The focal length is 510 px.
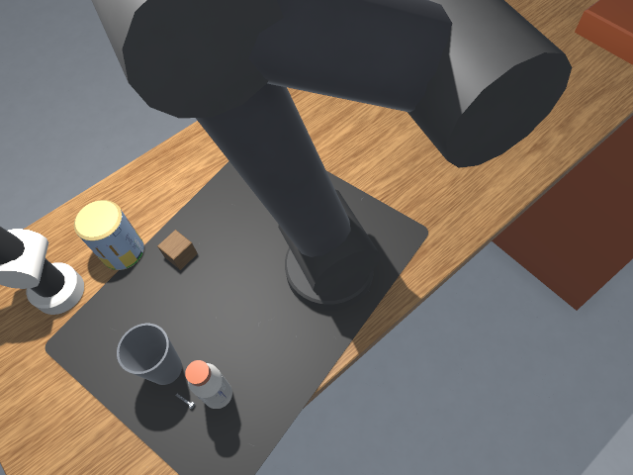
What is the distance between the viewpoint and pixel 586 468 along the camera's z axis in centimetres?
145.3

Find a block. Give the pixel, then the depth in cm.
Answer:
[177,249], 82.6 cm

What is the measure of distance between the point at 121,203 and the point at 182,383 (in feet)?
1.201

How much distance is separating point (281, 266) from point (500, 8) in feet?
1.837

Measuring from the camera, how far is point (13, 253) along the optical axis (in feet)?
2.302

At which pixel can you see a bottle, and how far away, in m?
[209, 384], 0.654 m

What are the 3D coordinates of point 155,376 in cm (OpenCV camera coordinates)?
(-22.2, 19.2, 69.7)

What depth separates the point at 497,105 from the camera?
0.365 metres

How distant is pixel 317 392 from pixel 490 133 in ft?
1.619

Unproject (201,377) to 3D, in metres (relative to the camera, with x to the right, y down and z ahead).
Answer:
(-0.146, 0.177, 0.638)

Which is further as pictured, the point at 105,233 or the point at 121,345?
the point at 105,233

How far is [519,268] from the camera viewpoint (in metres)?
1.773

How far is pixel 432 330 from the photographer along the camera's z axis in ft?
5.504

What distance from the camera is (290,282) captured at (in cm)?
79.7

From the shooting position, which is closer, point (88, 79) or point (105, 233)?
point (105, 233)

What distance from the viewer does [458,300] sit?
1.725 metres

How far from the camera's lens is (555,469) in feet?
4.774

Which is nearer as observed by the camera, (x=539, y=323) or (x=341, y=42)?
(x=341, y=42)

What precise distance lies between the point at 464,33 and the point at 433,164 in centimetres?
59.3

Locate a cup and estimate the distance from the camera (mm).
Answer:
[147,352], 751 mm

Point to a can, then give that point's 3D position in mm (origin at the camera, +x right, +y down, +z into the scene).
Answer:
(109, 235), at (-315, -4, 769)
